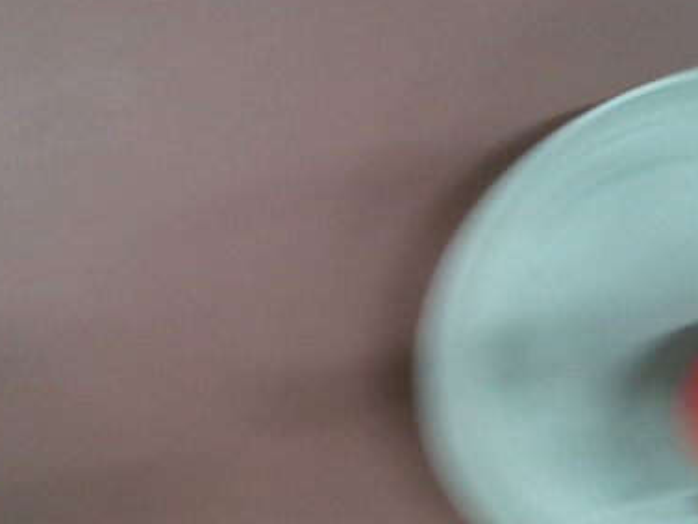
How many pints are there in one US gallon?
There are eight pints in one US gallon.

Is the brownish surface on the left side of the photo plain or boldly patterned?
Plain, with no bold pattern

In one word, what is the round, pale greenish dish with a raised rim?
Plate

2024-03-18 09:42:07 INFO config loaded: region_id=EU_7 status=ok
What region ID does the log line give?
The region ID in the log line is EU_7.

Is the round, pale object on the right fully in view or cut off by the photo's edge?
Cut off by the edge

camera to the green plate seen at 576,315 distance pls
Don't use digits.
twelve inches

